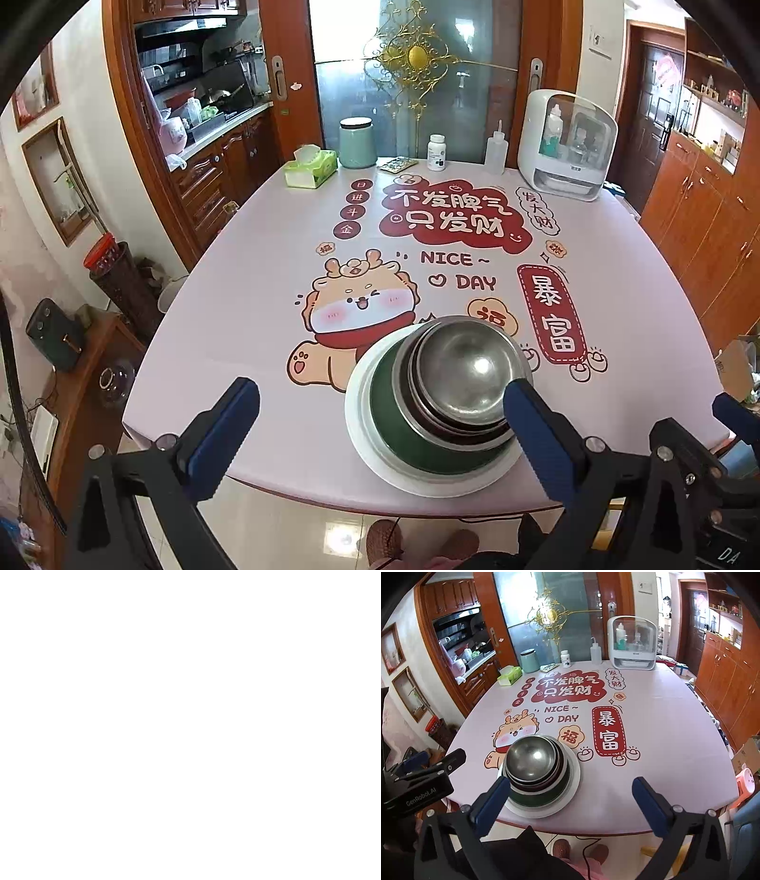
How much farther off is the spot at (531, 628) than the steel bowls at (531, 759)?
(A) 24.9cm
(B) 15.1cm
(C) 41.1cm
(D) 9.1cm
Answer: (C) 41.1cm
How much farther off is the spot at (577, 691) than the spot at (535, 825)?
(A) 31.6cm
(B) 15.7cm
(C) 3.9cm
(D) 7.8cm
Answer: (A) 31.6cm
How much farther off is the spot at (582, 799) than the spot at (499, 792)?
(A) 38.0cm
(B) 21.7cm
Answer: (B) 21.7cm
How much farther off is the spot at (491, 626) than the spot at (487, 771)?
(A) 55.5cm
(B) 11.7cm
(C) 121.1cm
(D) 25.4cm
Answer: (D) 25.4cm
